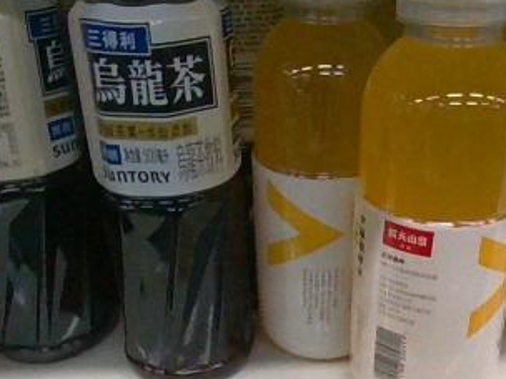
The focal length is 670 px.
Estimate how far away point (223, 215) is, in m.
0.280
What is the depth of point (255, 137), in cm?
28.6
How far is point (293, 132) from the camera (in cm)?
27.0
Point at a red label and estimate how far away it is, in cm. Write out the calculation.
Location: (401, 238)
Edges: (382, 232), (431, 245)
Size in the image = √((431 - 382)² + (245 - 232)²) = 51 px
Real size ≈ 1.8 cm
Depth = focal length · real size / size in the image = 670 · 1.8 / 51 = 23.6 cm
